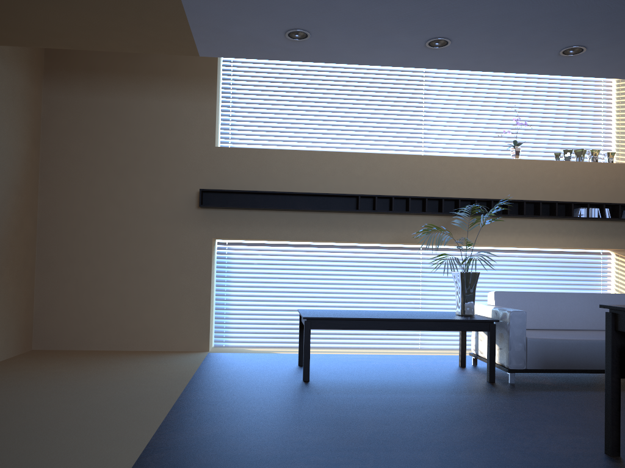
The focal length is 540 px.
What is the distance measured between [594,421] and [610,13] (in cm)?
303

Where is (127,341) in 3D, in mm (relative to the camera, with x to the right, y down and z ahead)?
(-2248, 1134, 6565)

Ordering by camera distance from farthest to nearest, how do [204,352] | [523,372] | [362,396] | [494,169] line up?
[494,169], [204,352], [523,372], [362,396]

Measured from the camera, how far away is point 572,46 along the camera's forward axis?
15.3ft

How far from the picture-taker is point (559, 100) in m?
7.49

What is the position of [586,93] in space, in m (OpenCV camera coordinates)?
(3.81, -2.15, 7.51)

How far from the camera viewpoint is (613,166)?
7.15 metres

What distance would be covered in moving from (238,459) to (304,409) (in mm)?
1118

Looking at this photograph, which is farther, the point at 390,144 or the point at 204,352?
the point at 390,144

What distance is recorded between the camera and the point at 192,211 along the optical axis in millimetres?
6675

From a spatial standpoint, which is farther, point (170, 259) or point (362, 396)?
point (170, 259)

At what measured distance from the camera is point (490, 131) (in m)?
7.39

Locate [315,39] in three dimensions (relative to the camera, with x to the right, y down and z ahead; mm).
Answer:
(24, -1791, 4644)

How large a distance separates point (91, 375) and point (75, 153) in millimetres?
2891

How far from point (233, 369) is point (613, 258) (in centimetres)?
546

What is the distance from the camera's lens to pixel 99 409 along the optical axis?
3.95m

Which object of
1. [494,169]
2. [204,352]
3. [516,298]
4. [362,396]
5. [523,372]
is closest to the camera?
[362,396]

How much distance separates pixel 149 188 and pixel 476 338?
4.24 m

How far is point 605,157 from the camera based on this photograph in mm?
7223

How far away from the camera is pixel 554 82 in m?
7.49

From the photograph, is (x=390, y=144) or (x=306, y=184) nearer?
(x=306, y=184)

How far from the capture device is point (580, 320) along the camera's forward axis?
599 cm

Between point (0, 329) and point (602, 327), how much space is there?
6500 mm
